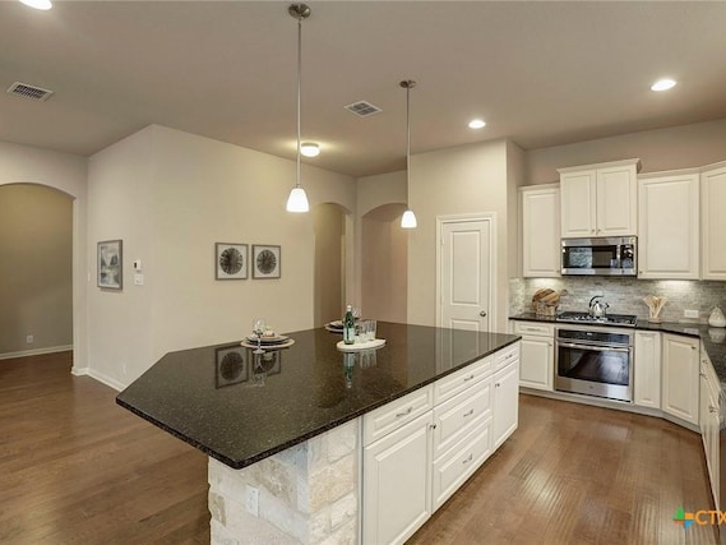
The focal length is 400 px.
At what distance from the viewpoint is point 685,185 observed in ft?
12.6

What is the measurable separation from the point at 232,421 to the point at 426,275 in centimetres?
397

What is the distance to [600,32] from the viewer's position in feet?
8.06

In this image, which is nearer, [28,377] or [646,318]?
[646,318]

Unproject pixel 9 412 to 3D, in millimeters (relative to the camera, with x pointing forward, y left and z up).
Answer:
(4111, 3559, -1414)

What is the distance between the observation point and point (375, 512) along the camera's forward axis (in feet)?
5.92

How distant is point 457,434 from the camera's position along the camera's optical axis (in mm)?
2475

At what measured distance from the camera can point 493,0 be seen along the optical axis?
2.17 metres

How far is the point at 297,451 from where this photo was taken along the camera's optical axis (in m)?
1.50

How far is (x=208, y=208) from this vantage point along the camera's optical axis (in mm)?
4677

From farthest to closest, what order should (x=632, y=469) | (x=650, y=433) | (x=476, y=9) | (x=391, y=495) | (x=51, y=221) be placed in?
1. (x=51, y=221)
2. (x=650, y=433)
3. (x=632, y=469)
4. (x=476, y=9)
5. (x=391, y=495)

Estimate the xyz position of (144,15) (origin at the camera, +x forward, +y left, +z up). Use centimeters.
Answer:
(237, 127, 150)

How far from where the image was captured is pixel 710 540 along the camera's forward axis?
6.98 feet

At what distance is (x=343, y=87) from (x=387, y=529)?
3059 mm

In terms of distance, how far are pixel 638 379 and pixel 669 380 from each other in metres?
0.25

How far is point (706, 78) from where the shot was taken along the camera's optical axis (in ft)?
9.99

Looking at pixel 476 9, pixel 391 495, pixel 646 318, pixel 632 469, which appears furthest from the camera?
pixel 646 318

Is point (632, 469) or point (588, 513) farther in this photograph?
point (632, 469)

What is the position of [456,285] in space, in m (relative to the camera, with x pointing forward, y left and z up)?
(4.96, -1.16, -0.16)

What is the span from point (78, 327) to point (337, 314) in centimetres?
411

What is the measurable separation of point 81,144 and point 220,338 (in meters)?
2.91

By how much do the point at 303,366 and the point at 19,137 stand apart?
4768 mm
